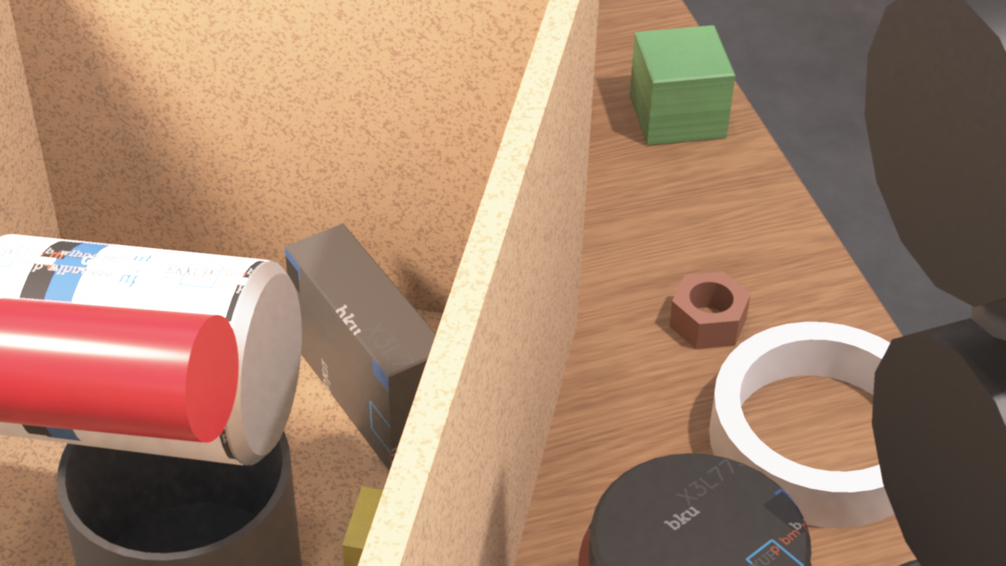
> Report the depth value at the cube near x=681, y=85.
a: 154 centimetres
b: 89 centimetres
b: 89 centimetres
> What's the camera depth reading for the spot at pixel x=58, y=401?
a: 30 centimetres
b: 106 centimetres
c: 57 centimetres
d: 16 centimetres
c: 57 centimetres
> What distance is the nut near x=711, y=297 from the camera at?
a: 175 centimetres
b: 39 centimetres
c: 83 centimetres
c: 83 centimetres
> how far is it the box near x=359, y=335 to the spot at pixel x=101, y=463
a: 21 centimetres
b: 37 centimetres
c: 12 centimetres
c: 12 centimetres
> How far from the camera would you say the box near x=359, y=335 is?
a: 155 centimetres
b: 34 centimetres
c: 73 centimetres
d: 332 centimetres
c: 73 centimetres
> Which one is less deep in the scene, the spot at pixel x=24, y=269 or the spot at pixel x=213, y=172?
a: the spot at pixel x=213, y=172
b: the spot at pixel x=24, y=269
b: the spot at pixel x=24, y=269
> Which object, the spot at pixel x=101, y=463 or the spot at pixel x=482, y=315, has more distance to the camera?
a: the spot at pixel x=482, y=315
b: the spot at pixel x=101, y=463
b: the spot at pixel x=101, y=463
